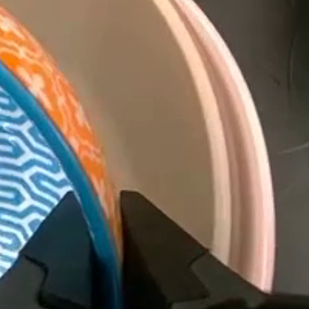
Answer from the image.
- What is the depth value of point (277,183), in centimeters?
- Maybe 23.0 centimeters.
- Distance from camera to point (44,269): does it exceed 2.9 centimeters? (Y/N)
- Y.
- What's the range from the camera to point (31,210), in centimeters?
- About 13.1 centimeters.
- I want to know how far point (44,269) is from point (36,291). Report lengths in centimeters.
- The distance is about 0.6 centimeters.
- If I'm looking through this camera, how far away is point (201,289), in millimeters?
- About 69 millimeters from the camera.
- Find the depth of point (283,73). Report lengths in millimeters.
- 247 millimeters from the camera.
